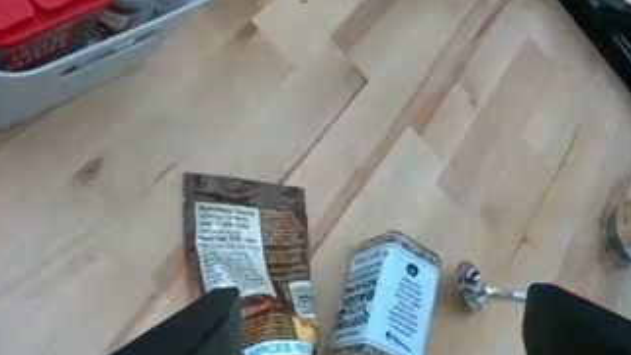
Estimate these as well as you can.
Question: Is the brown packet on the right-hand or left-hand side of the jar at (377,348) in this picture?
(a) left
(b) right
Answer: a

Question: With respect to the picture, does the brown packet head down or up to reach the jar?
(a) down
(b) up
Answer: a

